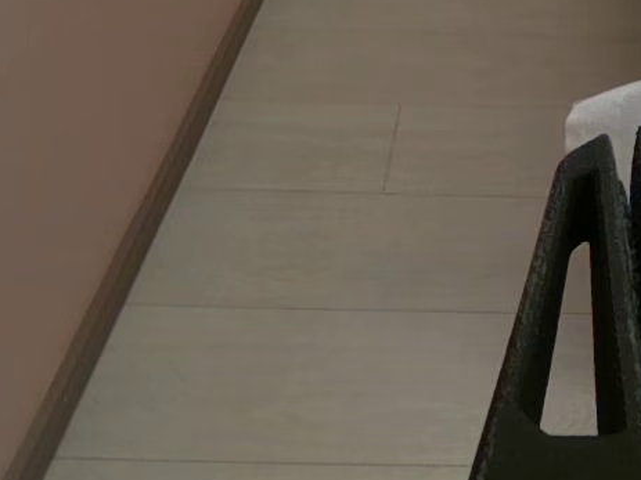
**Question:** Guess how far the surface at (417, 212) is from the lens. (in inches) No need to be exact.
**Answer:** about 45 inches

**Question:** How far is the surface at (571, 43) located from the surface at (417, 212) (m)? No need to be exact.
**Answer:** about 0.49 meters

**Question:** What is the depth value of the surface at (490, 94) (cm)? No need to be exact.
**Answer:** about 134 centimeters

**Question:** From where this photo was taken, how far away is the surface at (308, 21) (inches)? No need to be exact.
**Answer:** about 61 inches

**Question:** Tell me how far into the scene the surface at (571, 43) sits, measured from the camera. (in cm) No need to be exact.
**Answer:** about 143 centimeters

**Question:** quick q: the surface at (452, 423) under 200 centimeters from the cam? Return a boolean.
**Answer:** true

